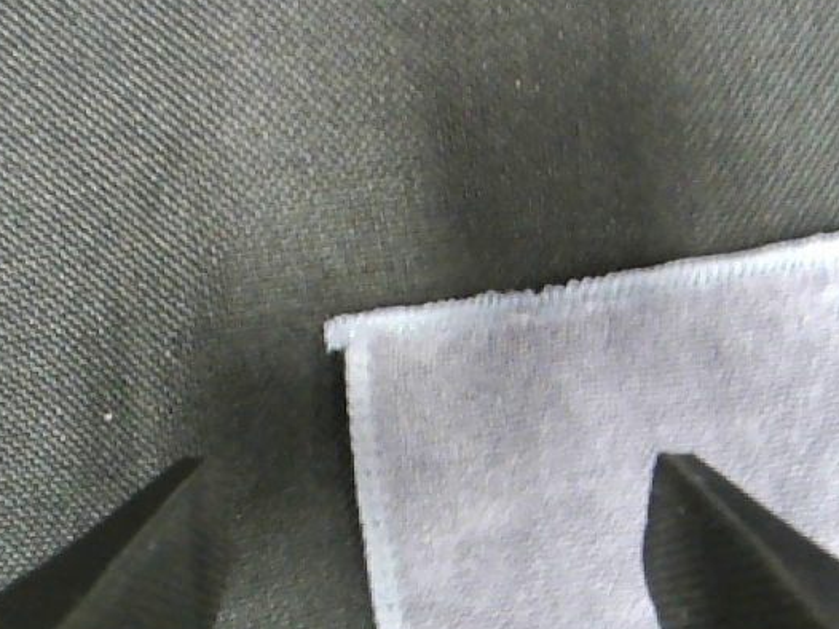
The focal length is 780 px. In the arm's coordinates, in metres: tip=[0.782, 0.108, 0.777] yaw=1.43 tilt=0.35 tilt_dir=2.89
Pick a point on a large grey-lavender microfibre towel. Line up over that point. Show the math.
Large grey-lavender microfibre towel: pixel (512, 415)
Where the gripper would land: (422, 461)
Error right in the picture ~ 0.018 m
Error up in the picture ~ 0.009 m
Picture right, in the arm's axes = (cos(yaw), sin(yaw)) = (cos(1.43), sin(1.43)) = (0.140, 0.990)
Picture up, in the arm's axes = (-sin(yaw), cos(yaw)) = (-0.990, 0.140)
Move = error right * picture right + error up * picture up = 0.018 * (0.140, 0.990) + 0.009 * (-0.990, 0.140) = (-0.006, 0.019) m
Goal = tip + move = (0.782, 0.108) + (-0.006, 0.019) = (0.776, 0.127) m
Distance to move = sqrt((-0.006)**2 + 0.019**2) = 0.01992 m
Lined up before the move (within 0.02 m)? 0.01992 < 0.02, so yes
